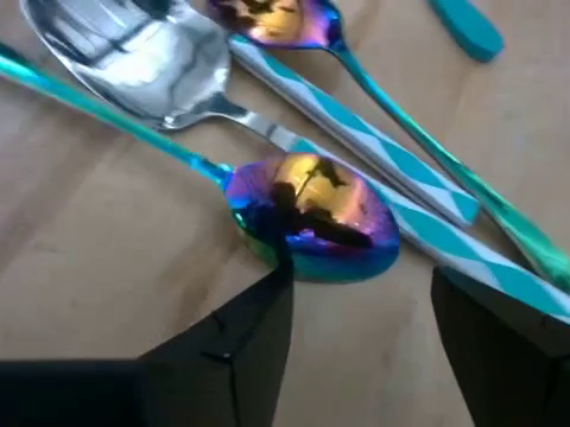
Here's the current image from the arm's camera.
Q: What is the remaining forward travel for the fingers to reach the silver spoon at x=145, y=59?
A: That'd be 2.8 centimetres.
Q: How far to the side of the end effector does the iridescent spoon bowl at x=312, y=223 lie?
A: For the iridescent spoon bowl at x=312, y=223: 1.4 centimetres left.
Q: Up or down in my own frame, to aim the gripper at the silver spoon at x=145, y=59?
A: For pointing at the silver spoon at x=145, y=59, the required vertical shift in the end effector's frame is up.
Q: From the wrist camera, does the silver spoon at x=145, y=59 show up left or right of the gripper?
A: I'm going with left.
